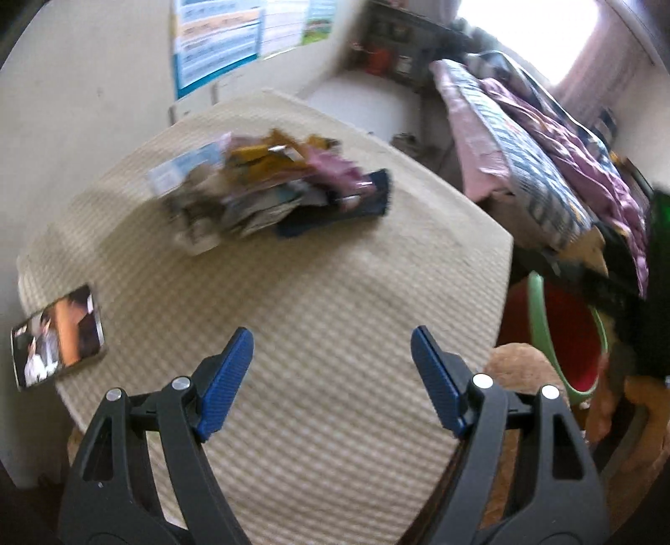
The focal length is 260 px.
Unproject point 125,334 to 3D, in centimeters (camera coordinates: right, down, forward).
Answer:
(-18.3, 6.3, 16.6)

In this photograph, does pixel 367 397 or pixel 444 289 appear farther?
pixel 444 289

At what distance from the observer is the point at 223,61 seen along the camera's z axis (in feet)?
1.69

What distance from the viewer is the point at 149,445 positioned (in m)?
0.13

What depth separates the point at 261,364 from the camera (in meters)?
0.19

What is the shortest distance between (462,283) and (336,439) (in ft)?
0.72

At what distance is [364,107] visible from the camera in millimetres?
1401

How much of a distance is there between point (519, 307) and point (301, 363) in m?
0.34

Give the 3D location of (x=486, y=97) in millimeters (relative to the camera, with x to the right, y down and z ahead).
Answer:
(638, -691, 768)

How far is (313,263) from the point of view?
24.6 cm

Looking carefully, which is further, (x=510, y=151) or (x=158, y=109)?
(x=510, y=151)

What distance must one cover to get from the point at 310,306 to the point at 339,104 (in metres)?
1.50

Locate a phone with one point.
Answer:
(57,336)

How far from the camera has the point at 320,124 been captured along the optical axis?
376 mm

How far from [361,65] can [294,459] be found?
2.60 m

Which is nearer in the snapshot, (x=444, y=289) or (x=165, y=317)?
(x=165, y=317)

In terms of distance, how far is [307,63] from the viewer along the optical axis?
1.07 meters

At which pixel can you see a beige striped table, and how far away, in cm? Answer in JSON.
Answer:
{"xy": [318, 302], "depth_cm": 22.9}

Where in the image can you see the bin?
[570,336]

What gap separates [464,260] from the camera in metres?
0.30
